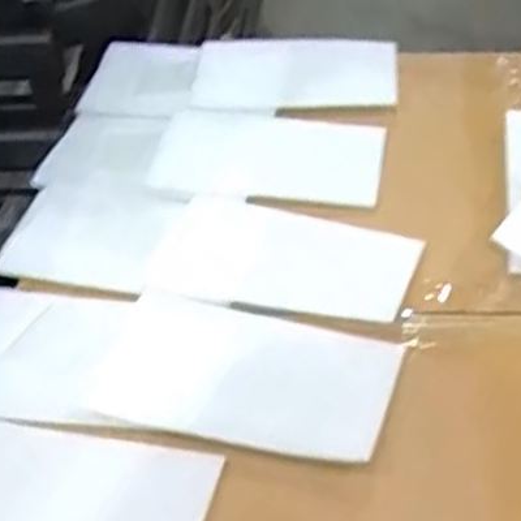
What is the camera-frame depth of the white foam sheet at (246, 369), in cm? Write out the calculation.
Edges: (107, 350), (388, 410)
True size parallel to the image plane ≈ 14.3 cm
Size in pixels = √((388 - 107)² + (410 - 350)²) = 287 px
Focal length ≈ 860 px
Depth = focal length × true size / size in pixels = 860 × 14.3 / 287 = 42.9 cm
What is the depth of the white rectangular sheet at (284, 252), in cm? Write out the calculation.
Edges: (161, 239), (408, 289)
True size parallel to the image plane ≈ 14.2 cm
Size in pixels = √((408 - 161)² + (289 - 239)²) = 252 px
Depth = focal length × true size / size in pixels = 860 × 14.2 / 252 = 48.5 cm
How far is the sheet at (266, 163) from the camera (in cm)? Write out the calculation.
Edges: (156, 149), (381, 168)
True size parallel to the image plane ≈ 14.9 cm
Size in pixels = √((381 - 156)² + (168 - 149)²) = 226 px
Depth = focal length × true size / size in pixels = 860 × 14.9 / 226 = 56.7 cm
